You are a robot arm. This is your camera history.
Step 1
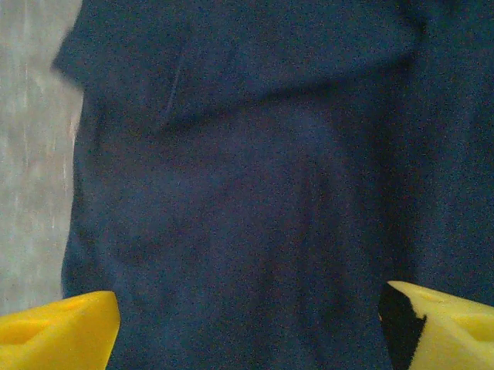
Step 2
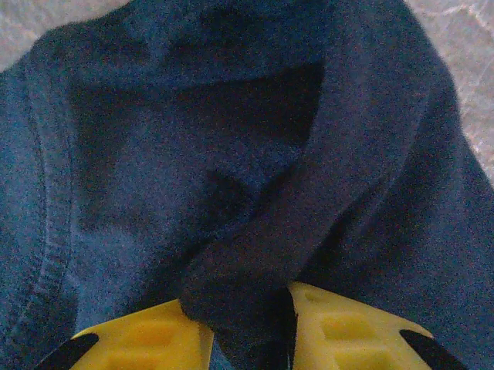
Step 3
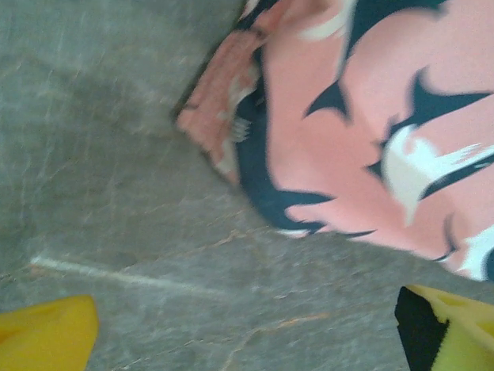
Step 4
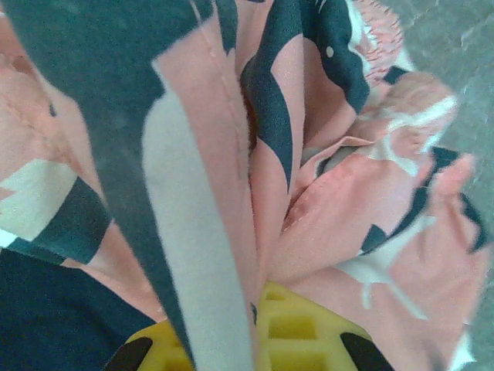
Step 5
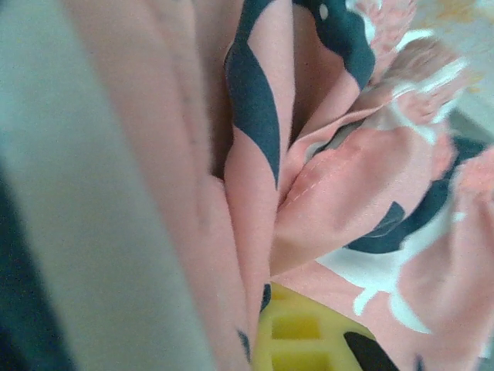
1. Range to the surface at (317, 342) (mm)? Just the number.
61
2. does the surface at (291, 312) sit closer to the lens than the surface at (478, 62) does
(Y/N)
Y
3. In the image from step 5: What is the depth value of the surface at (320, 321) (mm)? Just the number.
69
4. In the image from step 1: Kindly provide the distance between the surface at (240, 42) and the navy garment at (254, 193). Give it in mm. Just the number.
79
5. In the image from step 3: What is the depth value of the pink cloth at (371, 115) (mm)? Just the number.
201
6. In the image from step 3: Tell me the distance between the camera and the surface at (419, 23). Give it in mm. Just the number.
163
